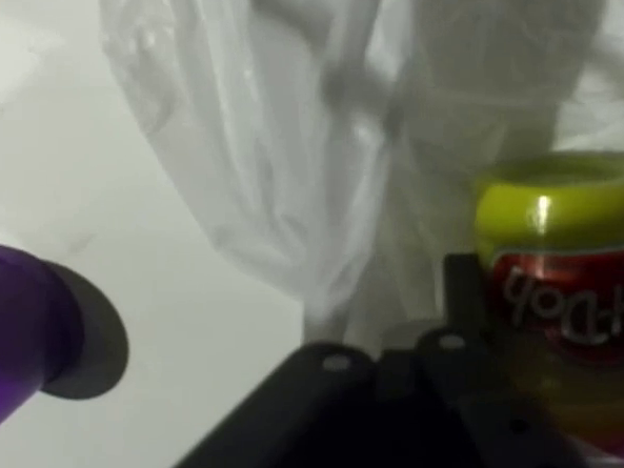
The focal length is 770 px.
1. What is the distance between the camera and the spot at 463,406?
0.101 m
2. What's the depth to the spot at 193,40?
0.192 m
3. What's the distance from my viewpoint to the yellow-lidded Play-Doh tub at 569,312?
0.141 m
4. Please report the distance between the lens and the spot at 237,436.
0.105 m
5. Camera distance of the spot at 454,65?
0.171 m
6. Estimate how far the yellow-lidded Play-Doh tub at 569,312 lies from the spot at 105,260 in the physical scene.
0.137 m
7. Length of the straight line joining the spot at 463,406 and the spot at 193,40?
0.125 m
